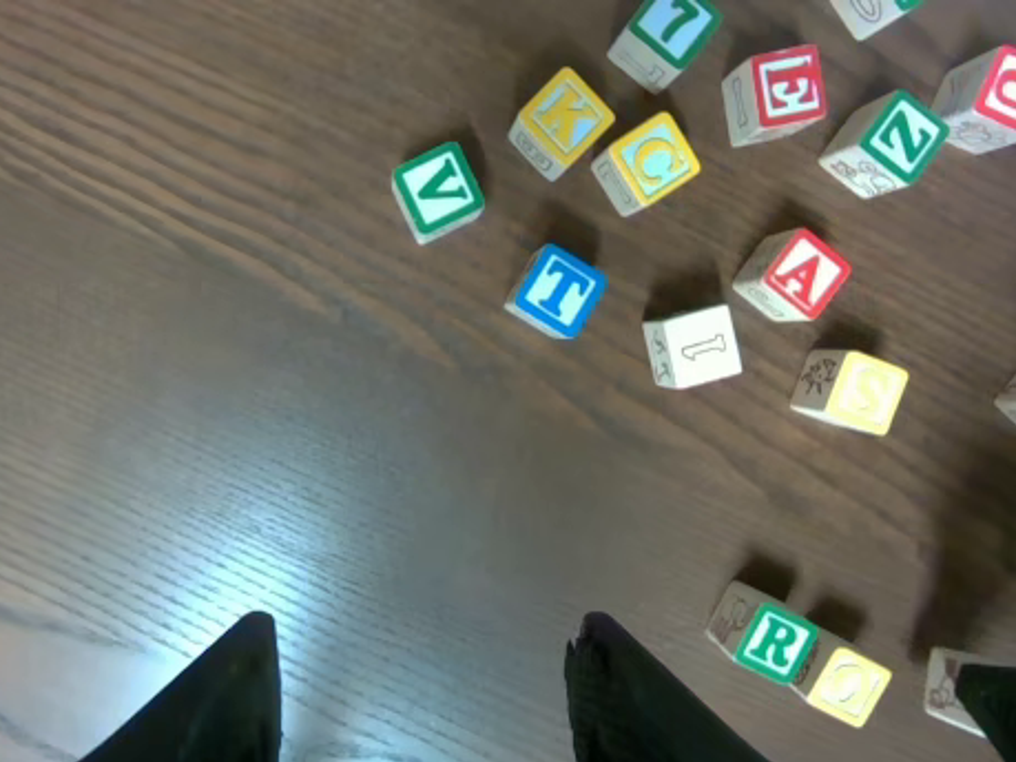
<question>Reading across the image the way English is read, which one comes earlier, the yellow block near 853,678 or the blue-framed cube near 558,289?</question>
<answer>the blue-framed cube</answer>
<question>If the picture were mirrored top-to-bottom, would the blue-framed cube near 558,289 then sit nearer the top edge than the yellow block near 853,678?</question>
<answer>no</answer>
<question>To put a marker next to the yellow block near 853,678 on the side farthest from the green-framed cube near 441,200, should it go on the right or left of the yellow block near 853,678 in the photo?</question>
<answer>right</answer>
